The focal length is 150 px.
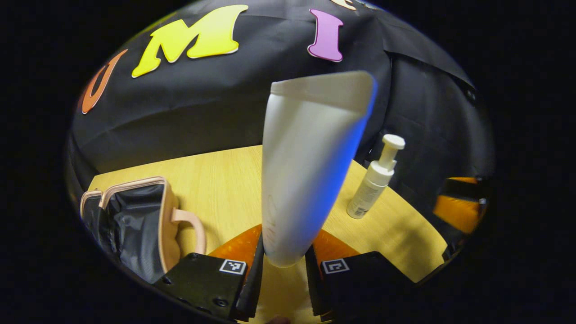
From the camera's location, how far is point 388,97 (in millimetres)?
521

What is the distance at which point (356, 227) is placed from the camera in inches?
8.75

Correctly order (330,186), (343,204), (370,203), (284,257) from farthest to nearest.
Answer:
(343,204) > (370,203) > (284,257) > (330,186)

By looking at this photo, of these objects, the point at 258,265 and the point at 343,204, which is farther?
the point at 343,204

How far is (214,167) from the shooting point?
359mm

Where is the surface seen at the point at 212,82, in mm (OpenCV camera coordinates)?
(-200, -252, 288)

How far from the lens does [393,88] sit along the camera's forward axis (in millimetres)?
476

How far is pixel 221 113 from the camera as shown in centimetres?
35.7

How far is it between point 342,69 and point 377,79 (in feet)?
0.763

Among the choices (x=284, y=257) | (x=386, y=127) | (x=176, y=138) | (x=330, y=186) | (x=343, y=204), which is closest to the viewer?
(x=330, y=186)

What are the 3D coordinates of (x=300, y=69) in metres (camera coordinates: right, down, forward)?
(0.042, -0.341, 0.357)

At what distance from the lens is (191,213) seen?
0.568ft

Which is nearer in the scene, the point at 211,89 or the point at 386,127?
the point at 211,89

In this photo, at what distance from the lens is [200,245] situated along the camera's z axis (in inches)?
4.98

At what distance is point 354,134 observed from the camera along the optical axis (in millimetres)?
45

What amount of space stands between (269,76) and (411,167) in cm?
75.7

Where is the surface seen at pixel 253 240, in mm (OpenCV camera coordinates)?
(-28, 72, 104)

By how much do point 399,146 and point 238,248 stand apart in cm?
22.2

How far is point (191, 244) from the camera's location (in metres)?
0.167

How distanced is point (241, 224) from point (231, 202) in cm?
6.2

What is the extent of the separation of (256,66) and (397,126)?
672 mm

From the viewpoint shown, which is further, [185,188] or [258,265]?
[185,188]

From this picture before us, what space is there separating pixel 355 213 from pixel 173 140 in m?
0.525
